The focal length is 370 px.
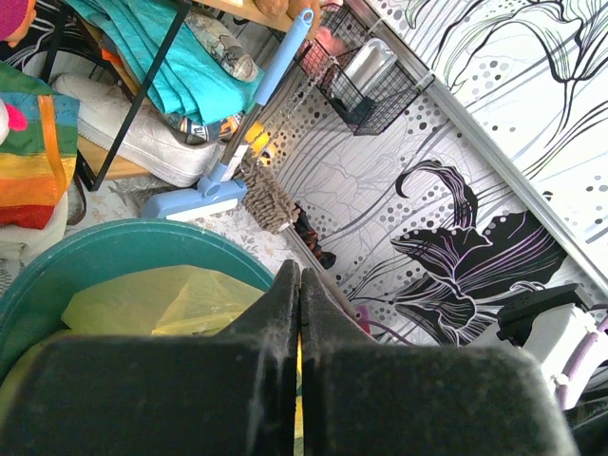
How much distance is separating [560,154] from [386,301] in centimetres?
48.1

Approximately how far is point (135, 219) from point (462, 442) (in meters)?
0.317

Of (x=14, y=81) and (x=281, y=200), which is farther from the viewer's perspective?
(x=281, y=200)

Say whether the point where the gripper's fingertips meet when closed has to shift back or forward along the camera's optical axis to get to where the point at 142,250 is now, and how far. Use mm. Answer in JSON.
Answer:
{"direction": "forward", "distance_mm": 181}

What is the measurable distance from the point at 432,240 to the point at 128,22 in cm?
68.9

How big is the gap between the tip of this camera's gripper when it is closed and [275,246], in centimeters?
70.7

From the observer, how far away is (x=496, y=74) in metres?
0.684

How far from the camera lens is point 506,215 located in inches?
28.53

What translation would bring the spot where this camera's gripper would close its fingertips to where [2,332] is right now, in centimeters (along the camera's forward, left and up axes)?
(6.5, 17.6, -4.2)

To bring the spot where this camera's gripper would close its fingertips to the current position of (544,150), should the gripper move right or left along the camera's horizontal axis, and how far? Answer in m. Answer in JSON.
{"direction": "right", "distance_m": 0.442}

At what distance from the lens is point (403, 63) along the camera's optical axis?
2.450ft

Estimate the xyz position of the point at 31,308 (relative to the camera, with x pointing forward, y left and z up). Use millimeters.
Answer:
(250, 187, -51)

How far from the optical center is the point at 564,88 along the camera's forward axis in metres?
0.632

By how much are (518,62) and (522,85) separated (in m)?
0.043

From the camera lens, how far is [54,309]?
28.9 cm

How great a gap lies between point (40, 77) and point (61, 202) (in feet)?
0.868

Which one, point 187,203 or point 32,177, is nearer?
point 32,177

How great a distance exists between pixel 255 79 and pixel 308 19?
0.156 meters

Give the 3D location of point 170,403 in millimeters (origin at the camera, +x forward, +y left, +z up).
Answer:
(31, 11, -14)

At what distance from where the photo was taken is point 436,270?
82.9cm

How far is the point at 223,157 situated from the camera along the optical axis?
0.657m

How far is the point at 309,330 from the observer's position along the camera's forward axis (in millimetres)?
84

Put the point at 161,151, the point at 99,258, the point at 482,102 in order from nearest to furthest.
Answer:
the point at 99,258 → the point at 161,151 → the point at 482,102

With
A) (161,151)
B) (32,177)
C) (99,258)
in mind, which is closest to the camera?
(99,258)

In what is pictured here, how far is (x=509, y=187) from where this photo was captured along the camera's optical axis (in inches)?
28.03

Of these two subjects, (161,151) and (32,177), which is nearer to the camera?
(32,177)

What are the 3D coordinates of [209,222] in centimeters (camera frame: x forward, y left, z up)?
(76.1, 19.4, 2.3)
